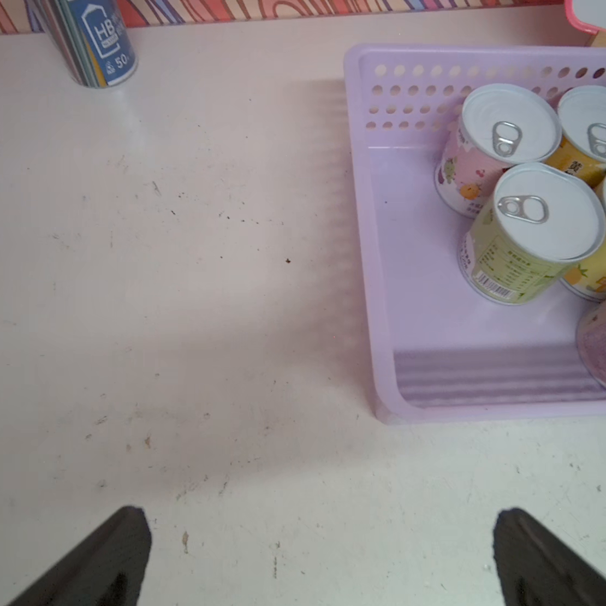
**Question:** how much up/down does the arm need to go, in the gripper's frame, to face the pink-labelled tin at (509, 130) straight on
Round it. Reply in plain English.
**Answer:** Just 0.08 metres up.

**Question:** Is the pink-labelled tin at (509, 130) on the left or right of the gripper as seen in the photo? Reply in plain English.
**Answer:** From what I can see, right.

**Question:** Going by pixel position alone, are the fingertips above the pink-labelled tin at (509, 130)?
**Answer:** No.

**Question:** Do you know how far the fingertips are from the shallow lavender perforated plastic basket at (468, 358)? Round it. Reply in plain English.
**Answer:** The shallow lavender perforated plastic basket is 0.21 metres away.

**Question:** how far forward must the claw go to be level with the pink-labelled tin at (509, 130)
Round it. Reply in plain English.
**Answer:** About 0.24 metres along the axis.

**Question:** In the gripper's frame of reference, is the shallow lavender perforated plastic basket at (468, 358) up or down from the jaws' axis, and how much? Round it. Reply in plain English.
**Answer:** The up/down offset of the shallow lavender perforated plastic basket at (468, 358) from the tool axis, in the end effector's frame, is 0.06 metres down.

